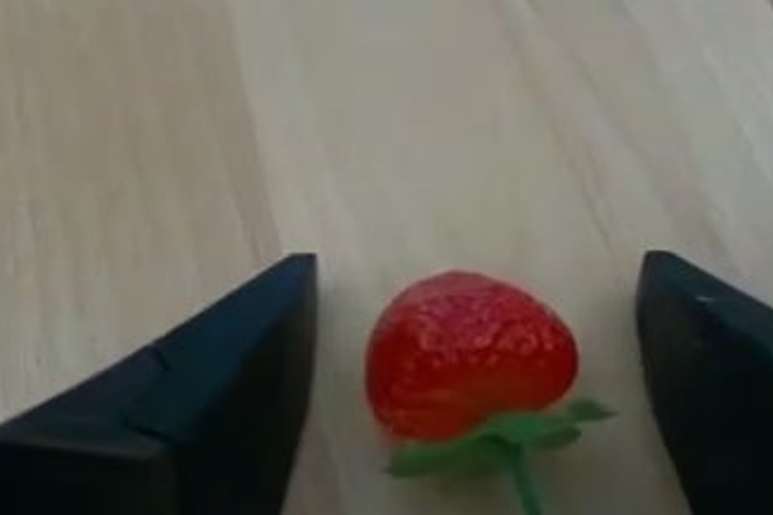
[INFO] gap fingertips the green-topped strawberry near (473, 346): 2.4 centimeters
